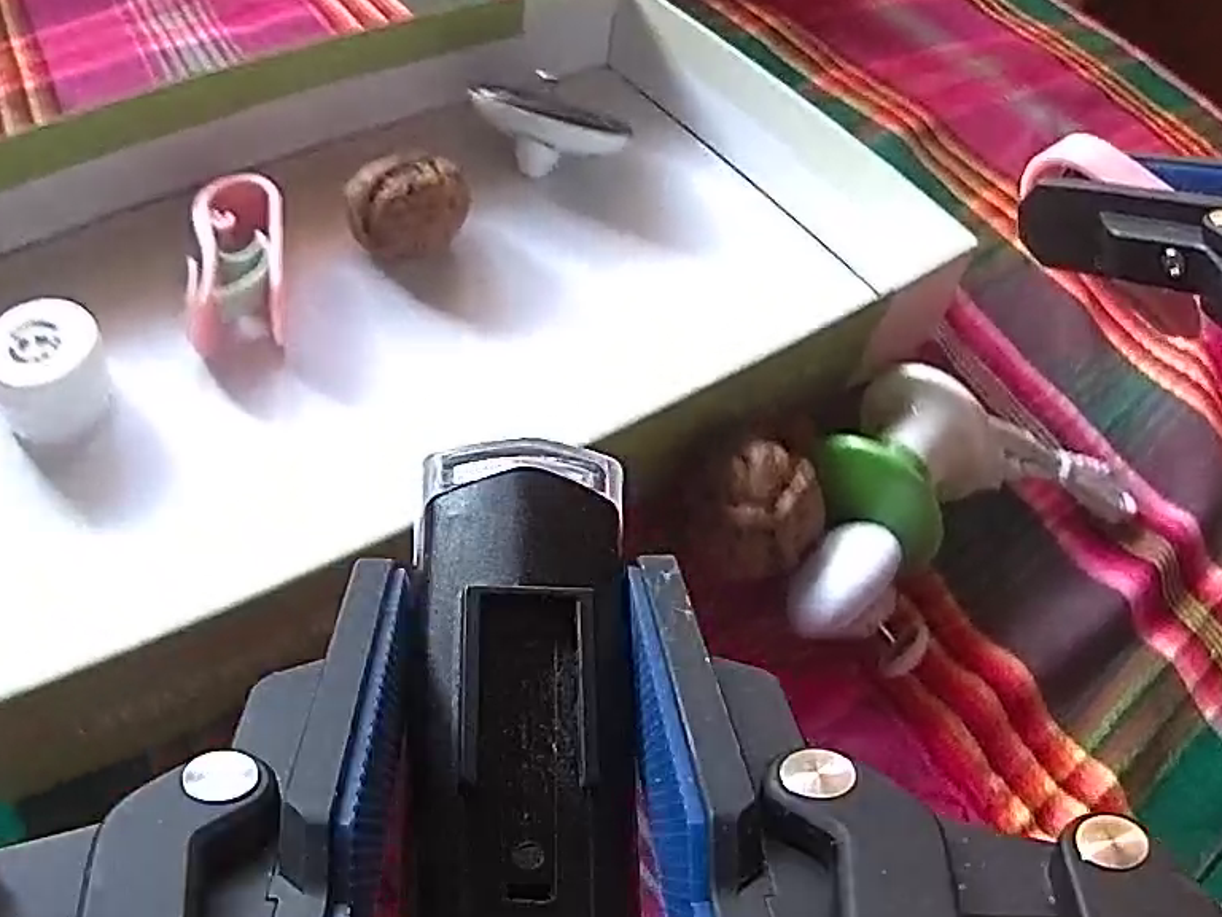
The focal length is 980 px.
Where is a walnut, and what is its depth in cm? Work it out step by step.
Pixel: (406, 202)
Endpoints: (347, 222), (471, 196)
Span in the image = sqrt((471 - 347)^2 + (222 - 196)^2) = 127 px
Physical span: about 3.1 cm
Depth = focal length * physical span / span in the image = 980 * 3.1 / 127 = 23.9 cm
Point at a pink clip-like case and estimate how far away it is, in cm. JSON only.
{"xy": [239, 271], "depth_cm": 22.2}
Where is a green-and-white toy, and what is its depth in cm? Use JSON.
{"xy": [880, 502], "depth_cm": 18.0}
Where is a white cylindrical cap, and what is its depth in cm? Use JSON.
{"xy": [48, 370], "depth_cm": 18.8}
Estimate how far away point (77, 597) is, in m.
0.17
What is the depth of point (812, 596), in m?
0.17
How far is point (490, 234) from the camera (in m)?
0.26
